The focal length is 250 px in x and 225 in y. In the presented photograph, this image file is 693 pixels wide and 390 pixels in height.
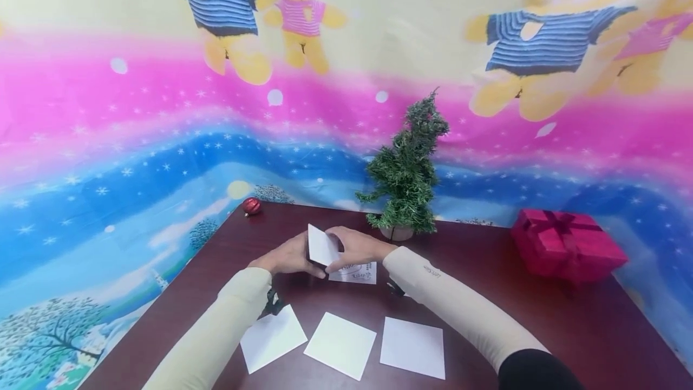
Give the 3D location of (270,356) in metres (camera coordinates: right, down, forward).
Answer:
(-0.130, 0.324, 0.459)

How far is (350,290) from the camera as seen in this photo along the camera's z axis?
1.879ft

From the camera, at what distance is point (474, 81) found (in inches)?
20.26

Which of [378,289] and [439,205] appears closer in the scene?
[378,289]

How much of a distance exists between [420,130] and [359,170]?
0.25 meters

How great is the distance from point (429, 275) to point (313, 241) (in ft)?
0.75

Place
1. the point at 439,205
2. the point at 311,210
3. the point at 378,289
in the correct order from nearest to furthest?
the point at 378,289 → the point at 439,205 → the point at 311,210

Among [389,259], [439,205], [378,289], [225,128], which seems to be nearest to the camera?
[389,259]

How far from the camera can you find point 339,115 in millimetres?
596

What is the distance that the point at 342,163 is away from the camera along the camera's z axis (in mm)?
711

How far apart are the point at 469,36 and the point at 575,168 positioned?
16.23 inches

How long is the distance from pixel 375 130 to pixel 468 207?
1.212 ft

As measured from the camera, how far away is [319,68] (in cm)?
53.2

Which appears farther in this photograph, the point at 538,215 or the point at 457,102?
the point at 538,215

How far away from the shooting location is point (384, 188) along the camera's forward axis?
62.8 cm

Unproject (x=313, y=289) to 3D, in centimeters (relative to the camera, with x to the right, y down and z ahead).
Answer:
(-6.6, 23.9, 57.8)

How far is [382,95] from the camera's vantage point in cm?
56.5

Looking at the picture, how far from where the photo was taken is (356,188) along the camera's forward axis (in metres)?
0.75

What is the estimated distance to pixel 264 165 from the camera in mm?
740

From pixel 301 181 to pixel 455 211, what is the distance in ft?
1.49

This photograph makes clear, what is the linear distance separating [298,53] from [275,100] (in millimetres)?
121

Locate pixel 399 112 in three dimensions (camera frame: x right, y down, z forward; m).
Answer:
(0.131, -0.212, 0.588)

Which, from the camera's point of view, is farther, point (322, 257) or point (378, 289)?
point (378, 289)
